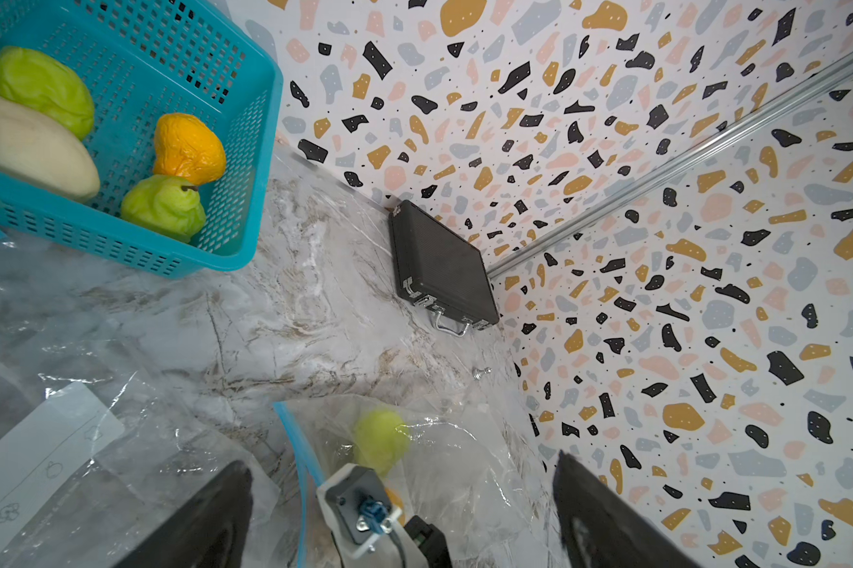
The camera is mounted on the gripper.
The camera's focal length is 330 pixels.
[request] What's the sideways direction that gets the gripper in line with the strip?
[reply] Left.
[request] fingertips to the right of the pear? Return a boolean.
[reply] True
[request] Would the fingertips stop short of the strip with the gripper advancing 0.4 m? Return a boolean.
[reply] False
